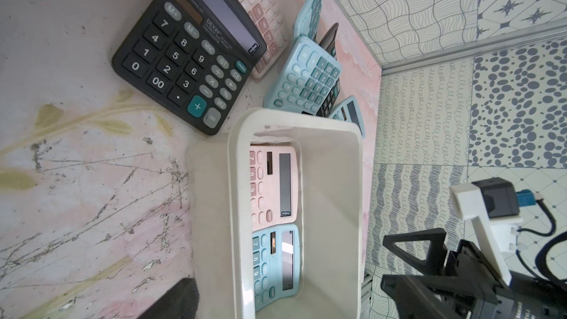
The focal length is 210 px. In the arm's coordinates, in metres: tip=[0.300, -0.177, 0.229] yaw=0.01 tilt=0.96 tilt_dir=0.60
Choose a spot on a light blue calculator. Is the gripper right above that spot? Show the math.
Light blue calculator: at (276, 241)
Going straight down, the gripper lands at: (148, 220)
Offset right in the picture ~ 0.168 m
Offset up in the picture ~ -0.057 m
Picture right, in the arm's axes = (cos(yaw), sin(yaw)) = (cos(0.01), sin(0.01)) = (1.000, 0.010)
Picture up, in the arm's axes = (-sin(yaw), cos(yaw)) = (-0.010, 1.000)
Move = offset right * picture right + offset up * picture up = 0.168 * (1.000, 0.010) + (-0.057) * (-0.010, 1.000) = (0.169, -0.055) m
Target = tip + move = (0.300, -0.177) + (0.169, -0.055) = (0.469, -0.232) m
Distance to move = sqrt(0.169**2 + (-0.055)**2) = 0.178 m
Lined up (within 0.02 m)? 0.178 >= 0.02, so no
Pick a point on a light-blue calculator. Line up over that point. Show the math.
Light-blue calculator: at (310, 74)
Going straight down, the gripper lands at: (148, 220)
Offset right in the picture ~ 0.199 m
Offset up in the picture ~ 0.194 m
Picture right, in the arm's axes = (cos(yaw), sin(yaw)) = (cos(0.01), sin(0.01)) = (1.000, 0.010)
Picture up, in the arm's axes = (-sin(yaw), cos(yaw)) = (-0.010, 1.000)
Move = offset right * picture right + offset up * picture up = 0.199 * (1.000, 0.010) + 0.194 * (-0.010, 1.000) = (0.197, 0.196) m
Target = tip + move = (0.300, -0.177) + (0.197, 0.196) = (0.497, 0.019) m
Distance to move = sqrt(0.197**2 + 0.196**2) = 0.278 m
Lined up before moving (within 0.02 m)? 0.278 >= 0.02, so no
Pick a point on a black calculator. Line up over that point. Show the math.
Black calculator: at (191, 51)
Going straight down, the gripper lands at: (148, 220)
Offset right in the picture ~ 0.033 m
Offset up in the picture ~ 0.178 m
Picture right, in the arm's axes = (cos(yaw), sin(yaw)) = (cos(0.01), sin(0.01)) = (1.000, 0.010)
Picture up, in the arm's axes = (-sin(yaw), cos(yaw)) = (-0.010, 1.000)
Move = offset right * picture right + offset up * picture up = 0.033 * (1.000, 0.010) + 0.178 * (-0.010, 1.000) = (0.031, 0.178) m
Target = tip + move = (0.300, -0.177) + (0.031, 0.178) = (0.331, 0.001) m
Distance to move = sqrt(0.031**2 + 0.178**2) = 0.181 m
Lined up before moving (within 0.02 m)? 0.181 >= 0.02, so no
